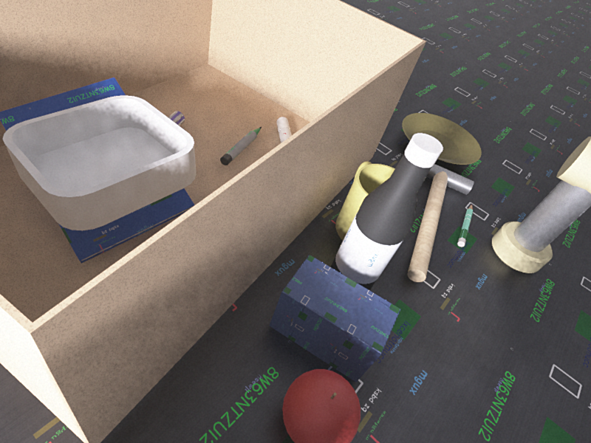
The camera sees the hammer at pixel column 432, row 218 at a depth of 0.63 m.
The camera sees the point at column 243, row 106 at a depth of 0.76 m.
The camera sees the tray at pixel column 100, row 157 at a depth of 0.47 m.
